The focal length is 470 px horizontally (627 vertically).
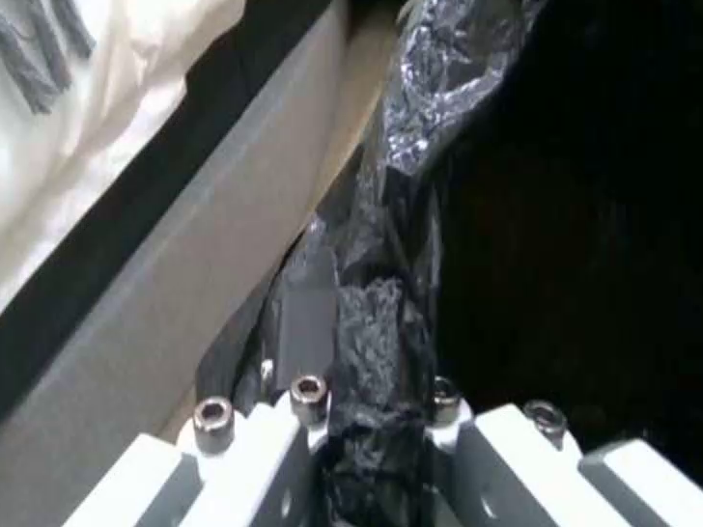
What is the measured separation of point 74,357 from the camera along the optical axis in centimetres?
43.2

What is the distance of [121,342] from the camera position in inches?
18.89

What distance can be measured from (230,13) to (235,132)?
0.393 ft

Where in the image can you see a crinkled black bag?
(434, 110)

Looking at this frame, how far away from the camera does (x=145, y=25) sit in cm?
44.0

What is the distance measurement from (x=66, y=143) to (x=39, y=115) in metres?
0.04

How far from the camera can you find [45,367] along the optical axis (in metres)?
0.41

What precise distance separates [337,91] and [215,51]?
0.49 metres

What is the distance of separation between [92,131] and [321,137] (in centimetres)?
52.0

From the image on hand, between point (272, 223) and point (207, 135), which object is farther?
point (272, 223)

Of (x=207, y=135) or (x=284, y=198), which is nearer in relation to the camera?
(x=207, y=135)

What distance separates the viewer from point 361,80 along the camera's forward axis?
1134 mm

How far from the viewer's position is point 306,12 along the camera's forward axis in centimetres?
84.9

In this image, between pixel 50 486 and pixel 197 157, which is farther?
pixel 197 157

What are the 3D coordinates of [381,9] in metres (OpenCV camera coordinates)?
(0.087, -0.563, 1.411)

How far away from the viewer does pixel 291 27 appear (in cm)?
80.0

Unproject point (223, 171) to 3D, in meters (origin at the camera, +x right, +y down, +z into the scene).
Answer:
(-0.168, -0.091, 0.606)

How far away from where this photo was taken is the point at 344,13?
117.3cm
